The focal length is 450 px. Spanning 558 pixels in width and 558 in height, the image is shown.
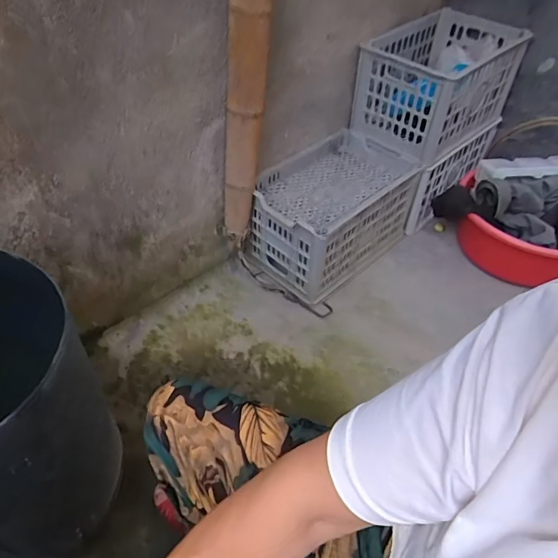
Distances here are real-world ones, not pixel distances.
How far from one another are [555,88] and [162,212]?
3.881ft

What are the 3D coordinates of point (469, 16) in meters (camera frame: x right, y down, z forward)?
(0.581, -0.800, 1.393)

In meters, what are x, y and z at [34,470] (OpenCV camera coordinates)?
(-0.287, 0.225, 0.520)

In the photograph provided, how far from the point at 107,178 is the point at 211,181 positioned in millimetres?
277

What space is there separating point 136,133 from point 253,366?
565mm

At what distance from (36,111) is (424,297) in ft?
3.262

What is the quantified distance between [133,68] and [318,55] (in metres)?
0.489

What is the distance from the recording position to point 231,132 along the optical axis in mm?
1020

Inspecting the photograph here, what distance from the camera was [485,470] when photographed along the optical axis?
0.233 m

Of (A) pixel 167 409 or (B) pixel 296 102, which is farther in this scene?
(B) pixel 296 102

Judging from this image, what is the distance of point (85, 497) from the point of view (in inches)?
25.38

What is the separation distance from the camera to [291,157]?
1.279 m

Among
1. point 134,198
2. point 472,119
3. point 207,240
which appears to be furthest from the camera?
point 472,119

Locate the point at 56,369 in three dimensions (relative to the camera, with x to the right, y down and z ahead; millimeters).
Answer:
(-261, 106, 523)

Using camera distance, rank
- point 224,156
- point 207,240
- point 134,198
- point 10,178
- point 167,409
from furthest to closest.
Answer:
point 207,240, point 224,156, point 134,198, point 10,178, point 167,409

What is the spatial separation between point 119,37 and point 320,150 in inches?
27.33

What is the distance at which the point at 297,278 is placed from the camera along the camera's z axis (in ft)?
3.931

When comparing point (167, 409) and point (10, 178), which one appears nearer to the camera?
point (167, 409)

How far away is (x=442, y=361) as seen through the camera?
27.4 cm

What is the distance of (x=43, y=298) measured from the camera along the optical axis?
27.21 inches

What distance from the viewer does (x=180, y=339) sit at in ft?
3.613

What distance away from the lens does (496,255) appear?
120.4cm

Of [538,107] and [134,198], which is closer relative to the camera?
[134,198]
